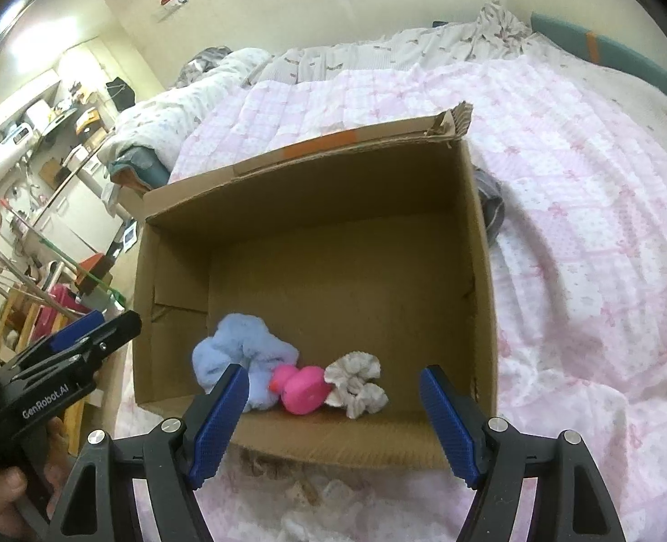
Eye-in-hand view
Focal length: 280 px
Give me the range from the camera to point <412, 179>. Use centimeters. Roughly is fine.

19

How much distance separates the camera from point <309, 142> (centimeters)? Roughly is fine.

34

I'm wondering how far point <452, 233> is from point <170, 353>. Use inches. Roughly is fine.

12

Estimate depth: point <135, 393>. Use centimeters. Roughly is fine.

19

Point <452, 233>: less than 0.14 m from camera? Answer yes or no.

No.

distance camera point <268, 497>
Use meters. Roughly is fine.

0.18

